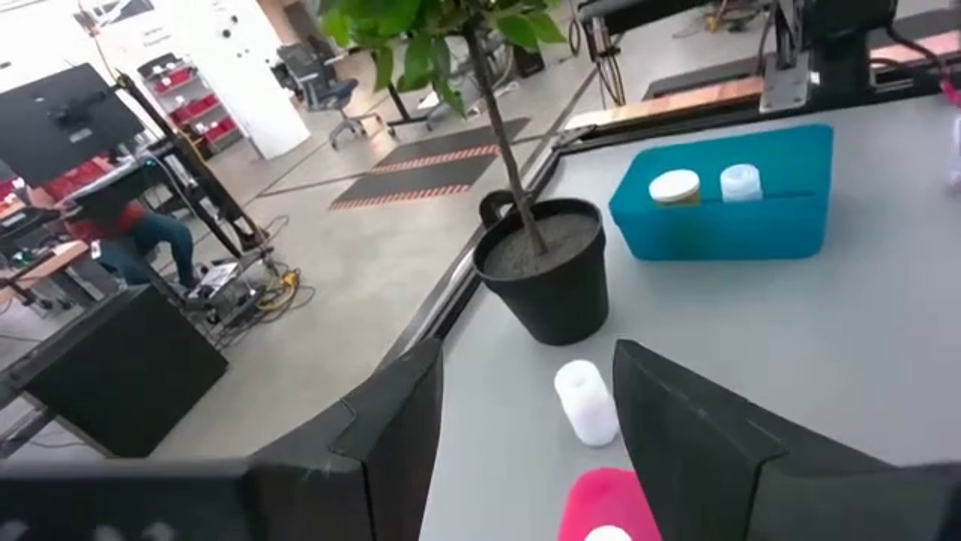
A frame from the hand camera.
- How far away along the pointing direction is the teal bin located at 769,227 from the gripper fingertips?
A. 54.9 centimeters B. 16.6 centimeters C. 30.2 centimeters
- C. 30.2 centimeters
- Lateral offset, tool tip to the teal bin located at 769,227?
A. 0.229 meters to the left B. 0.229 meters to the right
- B. 0.229 meters to the right
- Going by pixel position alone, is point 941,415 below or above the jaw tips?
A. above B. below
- B. below
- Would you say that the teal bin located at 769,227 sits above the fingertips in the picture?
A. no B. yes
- B. yes
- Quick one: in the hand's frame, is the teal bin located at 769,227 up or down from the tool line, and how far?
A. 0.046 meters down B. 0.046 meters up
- A. 0.046 meters down
